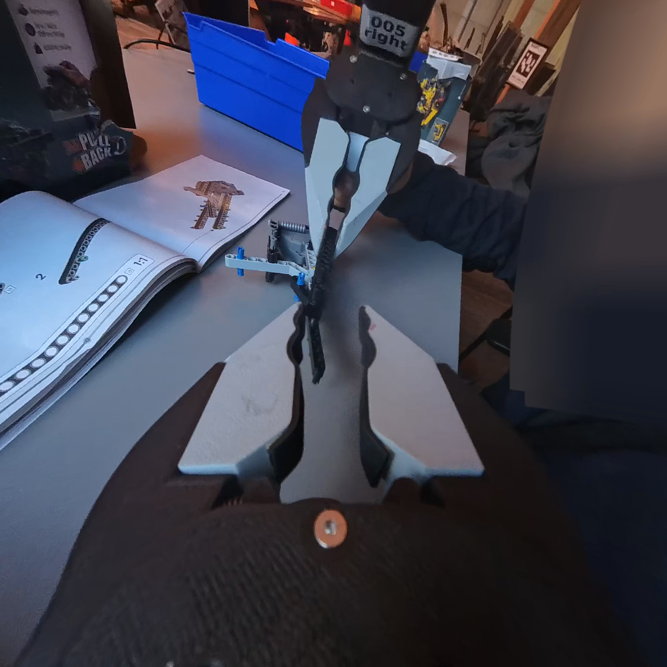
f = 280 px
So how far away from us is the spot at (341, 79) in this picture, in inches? Somewhere near 8.3 inches.
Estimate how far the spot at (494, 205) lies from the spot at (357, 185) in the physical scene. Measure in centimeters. I'd say 23.2 centimeters.
